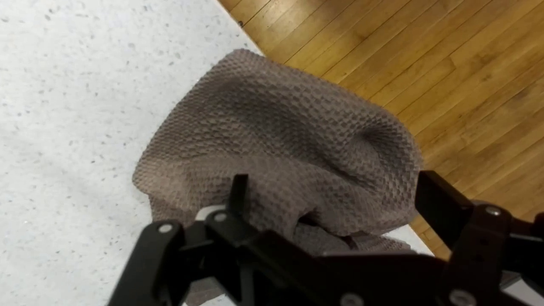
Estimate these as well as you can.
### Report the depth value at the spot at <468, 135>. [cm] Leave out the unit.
107.8

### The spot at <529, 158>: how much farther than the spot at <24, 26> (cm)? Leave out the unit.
95.0

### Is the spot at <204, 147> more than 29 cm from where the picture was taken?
no

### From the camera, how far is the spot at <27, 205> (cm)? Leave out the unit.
21.9

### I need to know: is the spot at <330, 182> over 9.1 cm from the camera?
yes

